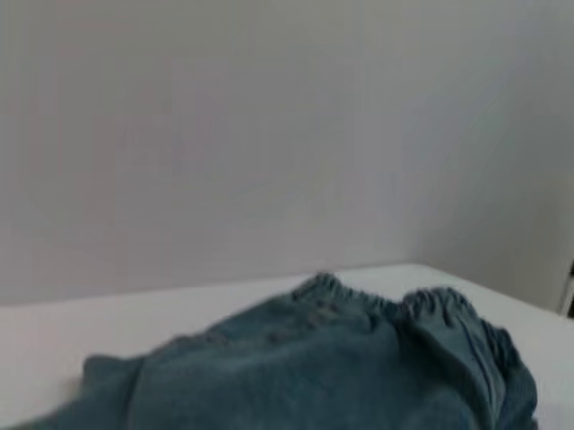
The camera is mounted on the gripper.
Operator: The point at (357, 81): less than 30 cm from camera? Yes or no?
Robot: no
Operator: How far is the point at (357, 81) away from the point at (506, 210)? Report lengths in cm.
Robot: 39.8
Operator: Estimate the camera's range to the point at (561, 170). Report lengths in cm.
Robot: 89.7
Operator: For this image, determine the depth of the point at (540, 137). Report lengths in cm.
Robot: 82.6
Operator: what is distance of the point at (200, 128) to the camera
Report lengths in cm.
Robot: 48.3
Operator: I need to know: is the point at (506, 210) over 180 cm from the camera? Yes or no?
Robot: no
